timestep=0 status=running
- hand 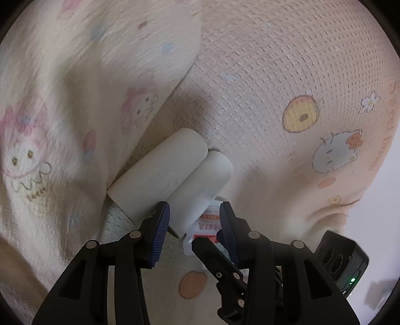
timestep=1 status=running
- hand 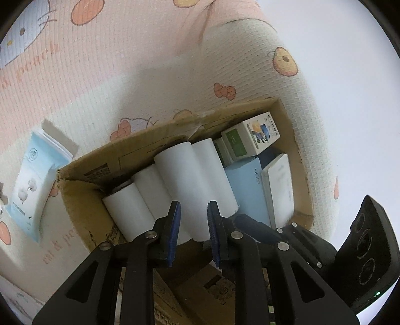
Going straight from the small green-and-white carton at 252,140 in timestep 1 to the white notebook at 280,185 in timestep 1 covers 8.9 cm.
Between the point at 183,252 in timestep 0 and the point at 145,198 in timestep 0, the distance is 11.0 cm.
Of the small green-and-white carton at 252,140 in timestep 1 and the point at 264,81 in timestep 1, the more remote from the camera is the point at 264,81 in timestep 1.
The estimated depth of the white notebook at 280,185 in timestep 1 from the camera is 20.9 cm.
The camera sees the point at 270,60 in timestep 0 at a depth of 10.5 cm.
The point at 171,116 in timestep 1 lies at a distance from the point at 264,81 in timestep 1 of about 19.6 cm.
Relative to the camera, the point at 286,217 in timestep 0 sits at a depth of 43.2 cm.
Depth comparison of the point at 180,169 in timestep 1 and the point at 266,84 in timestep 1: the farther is the point at 266,84 in timestep 1.
